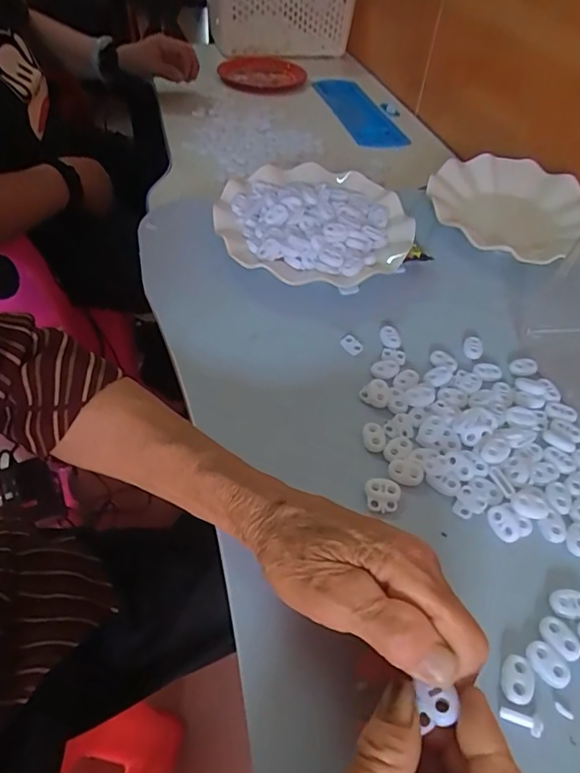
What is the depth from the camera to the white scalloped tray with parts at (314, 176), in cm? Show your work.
Opposite edges: (213, 212), (414, 238)
Real size across the view ≈ 18.6 cm
Size in pixels = √((414 - 213)² + (238 - 212)²) = 203 px
Focal length ≈ 510 px
Depth = focal length × real size / size in pixels = 510 × 18.6 / 203 = 46.7 cm
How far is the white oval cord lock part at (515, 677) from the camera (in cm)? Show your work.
Opposite edges: (517, 655), (517, 705)
Real size across the view ≈ 2.5 cm
Size in pixels = 705 - 655 = 50 px
Depth = focal length × real size / size in pixels = 510 × 2.5 / 50 = 25.5 cm
